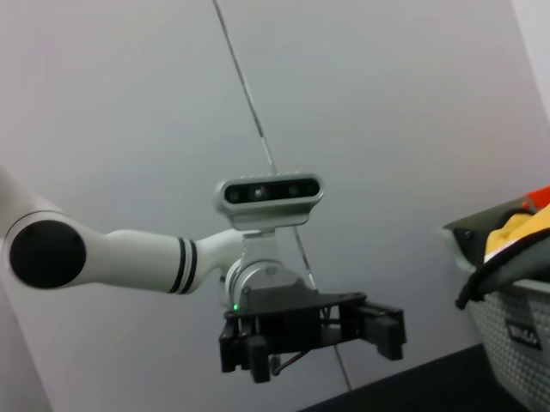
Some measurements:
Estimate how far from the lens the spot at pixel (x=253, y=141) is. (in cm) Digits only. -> 72.0
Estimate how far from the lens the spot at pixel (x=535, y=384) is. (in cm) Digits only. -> 48.0
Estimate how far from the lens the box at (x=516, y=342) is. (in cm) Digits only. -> 49.6
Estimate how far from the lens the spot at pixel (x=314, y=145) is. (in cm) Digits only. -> 72.6
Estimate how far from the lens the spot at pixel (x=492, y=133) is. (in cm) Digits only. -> 74.6
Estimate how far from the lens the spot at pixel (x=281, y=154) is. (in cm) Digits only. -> 72.2
